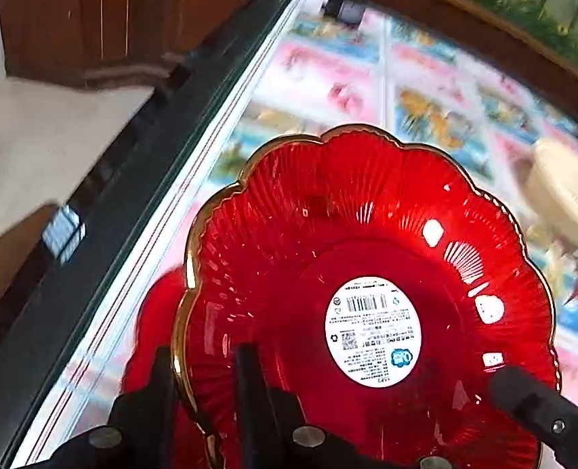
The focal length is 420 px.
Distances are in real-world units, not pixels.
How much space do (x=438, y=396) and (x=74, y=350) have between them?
17.7cm

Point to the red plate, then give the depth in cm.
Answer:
(366,319), 16.3 cm

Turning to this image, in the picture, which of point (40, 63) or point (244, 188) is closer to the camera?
point (244, 188)

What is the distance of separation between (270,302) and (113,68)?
5.252ft

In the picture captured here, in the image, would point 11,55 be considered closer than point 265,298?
No

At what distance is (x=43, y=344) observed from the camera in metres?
0.186

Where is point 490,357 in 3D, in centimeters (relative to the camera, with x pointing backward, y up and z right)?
(-16.7, -5.3, 9.3)

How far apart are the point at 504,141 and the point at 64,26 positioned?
146.1 cm

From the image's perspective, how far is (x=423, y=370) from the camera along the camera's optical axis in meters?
0.160

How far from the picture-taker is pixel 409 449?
0.469 ft

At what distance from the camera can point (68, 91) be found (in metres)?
1.438

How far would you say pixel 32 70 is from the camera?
138.2 centimetres

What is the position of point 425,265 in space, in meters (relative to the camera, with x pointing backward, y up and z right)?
(-0.184, -0.014, 0.063)

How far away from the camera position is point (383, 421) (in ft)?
0.478

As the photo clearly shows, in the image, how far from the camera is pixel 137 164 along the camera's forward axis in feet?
0.939

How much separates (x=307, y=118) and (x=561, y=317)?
30.3 centimetres

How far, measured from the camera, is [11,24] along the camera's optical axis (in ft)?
4.040

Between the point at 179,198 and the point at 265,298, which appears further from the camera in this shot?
the point at 179,198
